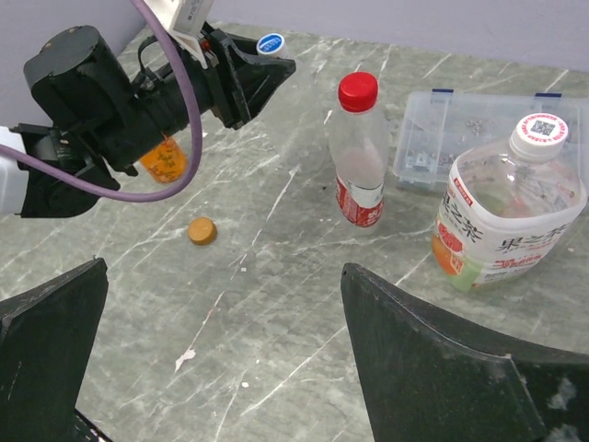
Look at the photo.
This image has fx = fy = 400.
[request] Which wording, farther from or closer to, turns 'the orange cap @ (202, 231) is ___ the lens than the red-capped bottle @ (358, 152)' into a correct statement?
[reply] Farther from
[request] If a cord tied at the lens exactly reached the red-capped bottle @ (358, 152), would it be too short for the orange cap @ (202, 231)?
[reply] Yes
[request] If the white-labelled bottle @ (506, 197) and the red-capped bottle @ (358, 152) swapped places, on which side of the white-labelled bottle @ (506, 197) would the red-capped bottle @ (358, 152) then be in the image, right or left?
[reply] Right
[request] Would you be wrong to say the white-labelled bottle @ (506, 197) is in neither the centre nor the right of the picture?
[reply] Yes
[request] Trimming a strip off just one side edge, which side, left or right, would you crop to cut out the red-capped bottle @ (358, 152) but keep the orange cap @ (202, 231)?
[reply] Right
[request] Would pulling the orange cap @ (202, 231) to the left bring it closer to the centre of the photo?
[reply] No
